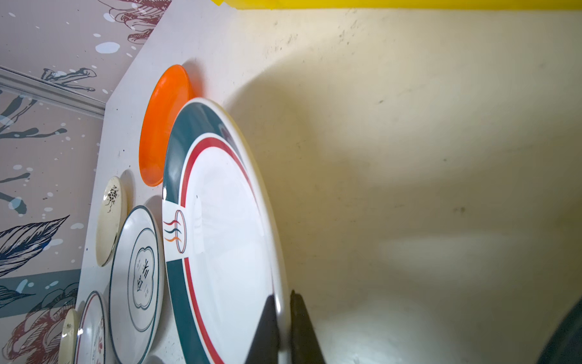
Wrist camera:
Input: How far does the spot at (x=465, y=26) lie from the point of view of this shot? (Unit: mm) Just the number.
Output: 100
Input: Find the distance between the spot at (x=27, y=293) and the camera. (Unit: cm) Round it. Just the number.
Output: 52
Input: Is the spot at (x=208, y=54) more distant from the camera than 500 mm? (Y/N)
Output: N.
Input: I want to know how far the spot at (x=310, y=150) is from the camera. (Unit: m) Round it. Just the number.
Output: 0.14
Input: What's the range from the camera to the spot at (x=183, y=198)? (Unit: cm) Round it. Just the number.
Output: 20
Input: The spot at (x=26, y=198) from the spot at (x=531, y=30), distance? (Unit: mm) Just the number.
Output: 914
